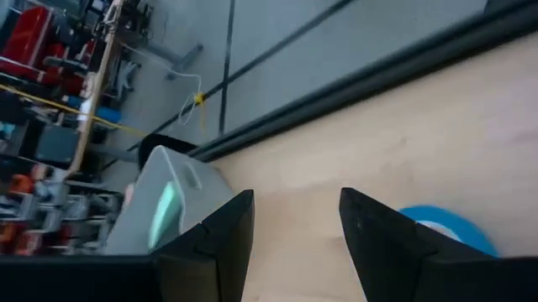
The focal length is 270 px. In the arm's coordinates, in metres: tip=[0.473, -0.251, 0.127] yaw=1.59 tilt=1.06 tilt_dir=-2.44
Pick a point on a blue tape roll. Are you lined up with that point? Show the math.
Blue tape roll: pixel (430, 213)
Spot straight below the gripper: (421, 225)
Offset right in the image ~ 0.015 m
Offset up in the image ~ 0.004 m
Image right, in the arm's axes = (cos(yaw), sin(yaw)) = (cos(1.59), sin(1.59)) = (-0.019, 1.000)
Image up, in the arm's axes = (-sin(yaw), cos(yaw)) = (-1.000, -0.019)
Move = offset right * image right + offset up * image up = 0.015 * (-0.019, 1.000) + 0.004 * (-1.000, -0.019) = (-0.004, 0.015) m
Target = tip + move = (0.473, -0.251) + (-0.004, 0.015) = (0.469, -0.236) m
Distance to move = sqrt((-0.004)**2 + 0.015**2) = 0.016 m
Lined up (within 0.02 m)? 0.016 < 0.02, so yes
